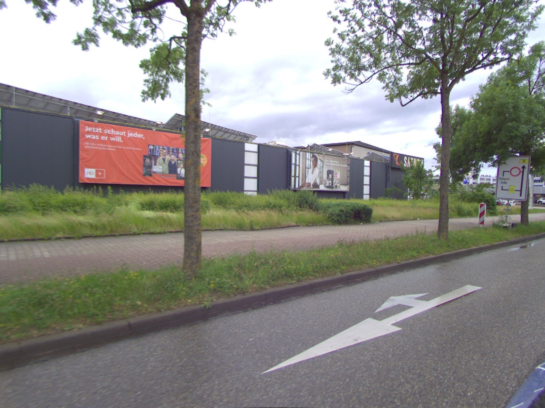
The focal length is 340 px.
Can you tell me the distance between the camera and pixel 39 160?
56.9 feet

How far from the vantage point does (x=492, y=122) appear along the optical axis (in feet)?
51.6

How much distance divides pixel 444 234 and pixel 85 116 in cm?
2123

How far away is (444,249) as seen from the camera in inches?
378

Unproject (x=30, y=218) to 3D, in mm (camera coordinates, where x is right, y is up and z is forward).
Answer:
(-6676, -379, 9416)

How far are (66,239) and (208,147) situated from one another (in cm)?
1480

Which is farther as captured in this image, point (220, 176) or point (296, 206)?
point (220, 176)

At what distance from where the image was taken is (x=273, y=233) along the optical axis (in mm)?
11824

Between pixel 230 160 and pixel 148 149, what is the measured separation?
6.29 m

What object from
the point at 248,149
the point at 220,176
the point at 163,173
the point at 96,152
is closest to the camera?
the point at 96,152

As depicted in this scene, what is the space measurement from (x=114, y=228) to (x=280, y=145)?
19368 millimetres

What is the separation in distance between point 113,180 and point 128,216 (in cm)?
956

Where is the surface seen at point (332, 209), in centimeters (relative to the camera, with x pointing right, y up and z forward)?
(300, -26, 1669)

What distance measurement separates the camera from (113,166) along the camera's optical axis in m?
19.3

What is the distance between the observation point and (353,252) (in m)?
7.86

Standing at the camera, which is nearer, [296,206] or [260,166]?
[296,206]

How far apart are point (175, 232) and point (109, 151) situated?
10660mm

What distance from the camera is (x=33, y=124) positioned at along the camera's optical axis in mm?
17112

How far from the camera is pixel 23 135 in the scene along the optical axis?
666 inches

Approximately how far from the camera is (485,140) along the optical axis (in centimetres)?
1595

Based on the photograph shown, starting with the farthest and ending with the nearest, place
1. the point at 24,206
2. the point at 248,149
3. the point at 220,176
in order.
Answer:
1. the point at 248,149
2. the point at 220,176
3. the point at 24,206

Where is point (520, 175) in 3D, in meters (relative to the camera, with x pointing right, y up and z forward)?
(11.55, 1.27, 15.57)

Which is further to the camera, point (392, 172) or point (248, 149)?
point (392, 172)
